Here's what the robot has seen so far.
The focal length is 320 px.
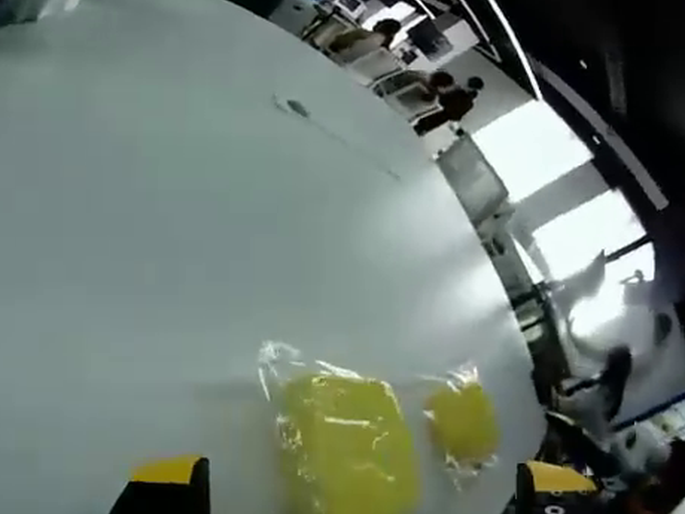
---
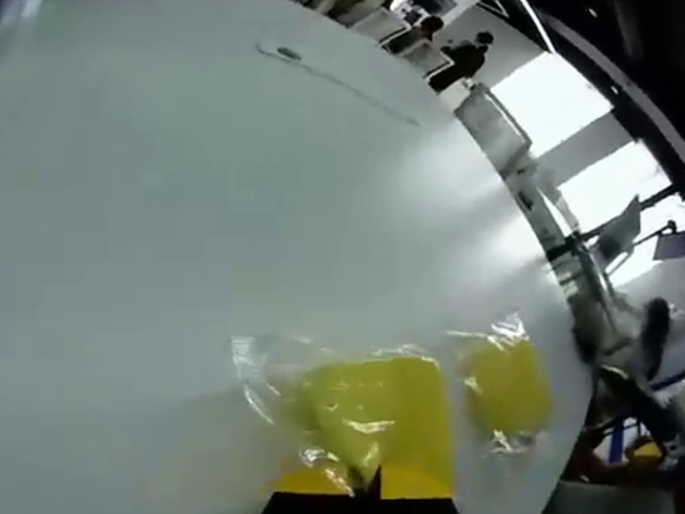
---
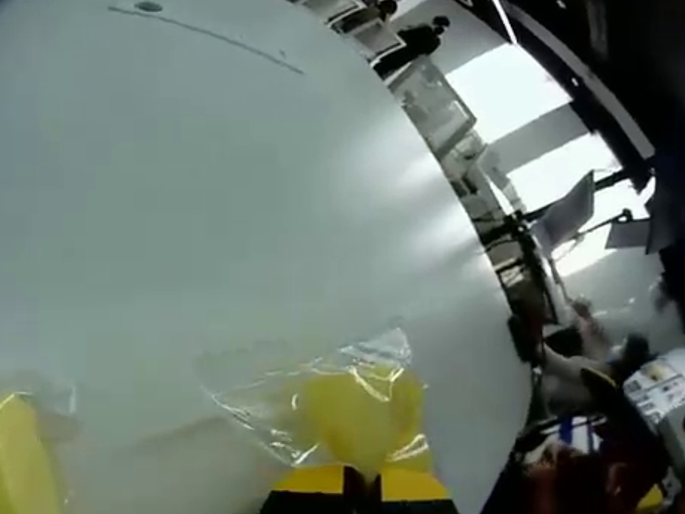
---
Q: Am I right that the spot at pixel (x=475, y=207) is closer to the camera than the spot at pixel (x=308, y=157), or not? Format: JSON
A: {"answer": false}
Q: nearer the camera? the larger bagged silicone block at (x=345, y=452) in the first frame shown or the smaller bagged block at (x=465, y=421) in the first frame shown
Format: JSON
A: {"answer": "larger bagged silicone block"}
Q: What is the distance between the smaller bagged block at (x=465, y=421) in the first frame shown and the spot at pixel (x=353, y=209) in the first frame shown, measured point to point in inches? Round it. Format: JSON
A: {"answer_in": 10}
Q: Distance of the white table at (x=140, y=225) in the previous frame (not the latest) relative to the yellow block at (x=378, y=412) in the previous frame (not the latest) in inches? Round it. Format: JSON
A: {"answer_in": 5}
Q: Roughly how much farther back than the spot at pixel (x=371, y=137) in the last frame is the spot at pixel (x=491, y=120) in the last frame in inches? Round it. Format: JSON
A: {"answer_in": 133}
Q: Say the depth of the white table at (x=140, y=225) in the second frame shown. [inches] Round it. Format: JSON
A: {"answer_in": 5}
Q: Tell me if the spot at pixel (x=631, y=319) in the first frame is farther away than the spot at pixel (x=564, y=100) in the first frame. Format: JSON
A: {"answer": false}
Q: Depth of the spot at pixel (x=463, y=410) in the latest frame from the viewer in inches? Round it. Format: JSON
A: {"answer_in": 10}
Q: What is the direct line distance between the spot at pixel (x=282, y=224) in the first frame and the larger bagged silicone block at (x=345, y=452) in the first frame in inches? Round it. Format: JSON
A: {"answer_in": 7}
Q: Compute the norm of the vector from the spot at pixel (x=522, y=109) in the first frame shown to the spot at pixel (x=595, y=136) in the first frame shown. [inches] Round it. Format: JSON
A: {"answer_in": 53}
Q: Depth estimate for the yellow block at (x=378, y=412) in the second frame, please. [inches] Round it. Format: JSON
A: {"answer_in": 4}
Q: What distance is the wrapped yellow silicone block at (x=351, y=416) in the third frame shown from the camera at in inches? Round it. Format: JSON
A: {"answer_in": 4}
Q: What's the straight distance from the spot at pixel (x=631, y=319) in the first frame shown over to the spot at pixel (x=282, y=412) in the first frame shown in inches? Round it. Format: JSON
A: {"answer_in": 166}
